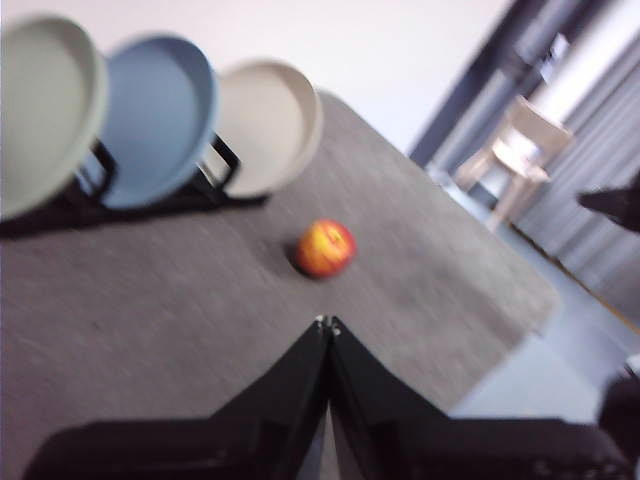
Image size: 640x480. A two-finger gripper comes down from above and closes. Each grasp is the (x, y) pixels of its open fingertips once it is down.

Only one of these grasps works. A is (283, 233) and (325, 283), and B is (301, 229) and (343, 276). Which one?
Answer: B

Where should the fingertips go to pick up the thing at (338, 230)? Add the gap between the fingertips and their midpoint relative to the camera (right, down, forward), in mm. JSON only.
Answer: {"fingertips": [[295, 232], [353, 270]], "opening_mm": 88, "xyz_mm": [-3, 14, 576]}

